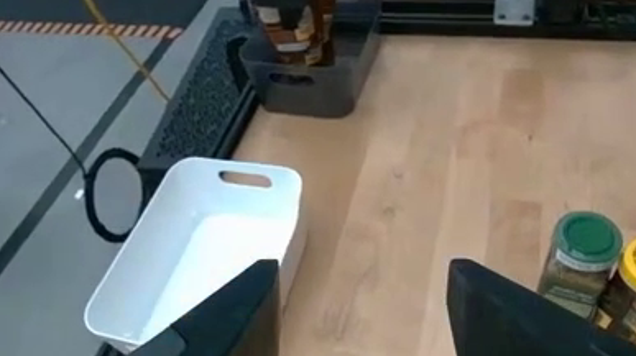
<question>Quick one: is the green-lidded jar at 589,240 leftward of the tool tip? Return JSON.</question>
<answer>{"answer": false}</answer>
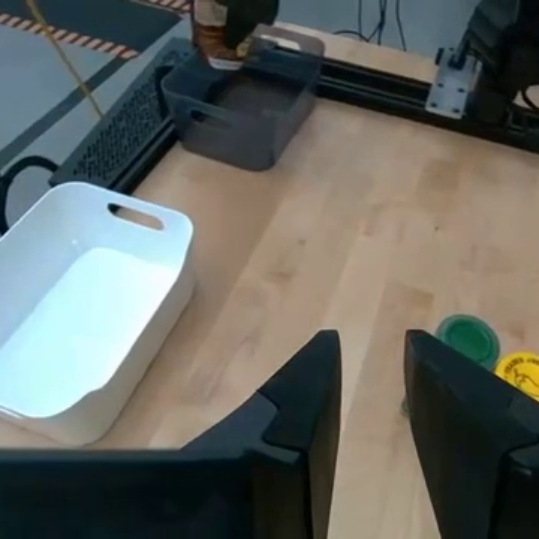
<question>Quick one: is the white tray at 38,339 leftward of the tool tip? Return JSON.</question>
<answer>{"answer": true}</answer>
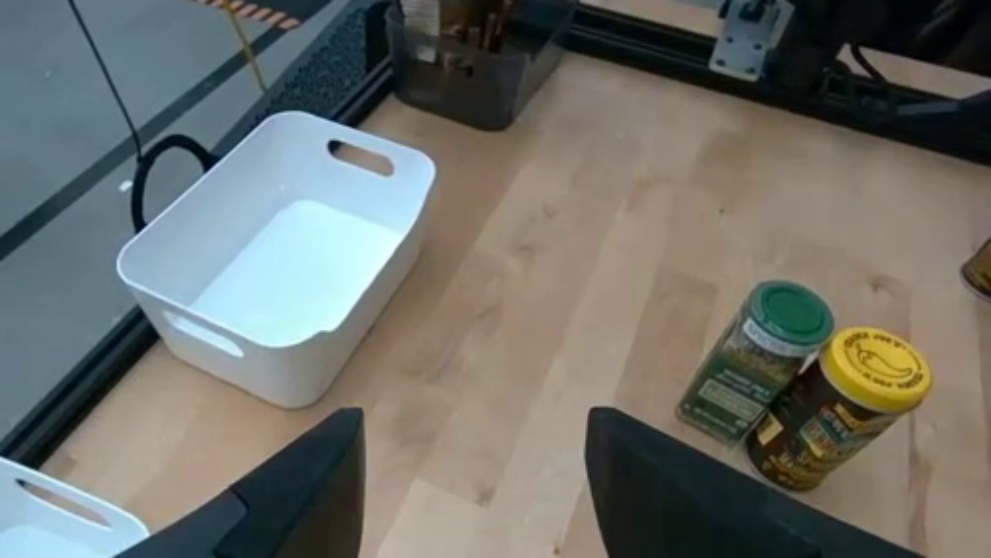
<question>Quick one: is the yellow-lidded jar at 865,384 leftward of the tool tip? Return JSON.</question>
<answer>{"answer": false}</answer>
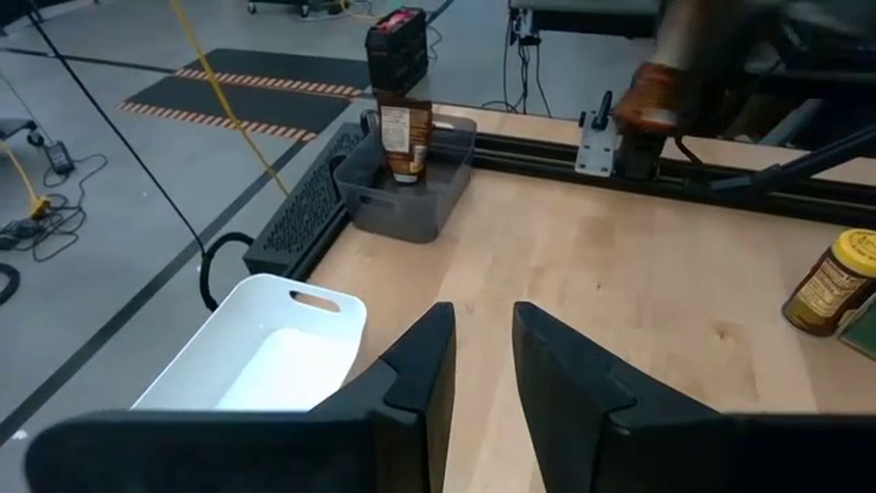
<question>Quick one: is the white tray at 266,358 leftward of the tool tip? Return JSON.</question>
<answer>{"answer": true}</answer>
